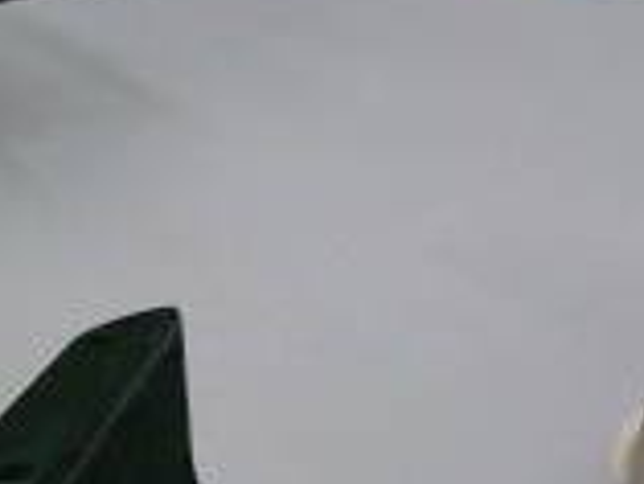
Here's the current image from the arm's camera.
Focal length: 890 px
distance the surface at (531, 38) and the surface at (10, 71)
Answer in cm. Around 27.4 centimeters
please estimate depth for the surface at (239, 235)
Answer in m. Around 0.331 meters
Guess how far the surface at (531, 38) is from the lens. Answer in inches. Around 18.7 inches
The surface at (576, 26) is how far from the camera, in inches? Around 19.1 inches
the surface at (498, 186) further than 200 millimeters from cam Yes
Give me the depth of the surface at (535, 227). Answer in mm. Around 318 millimeters
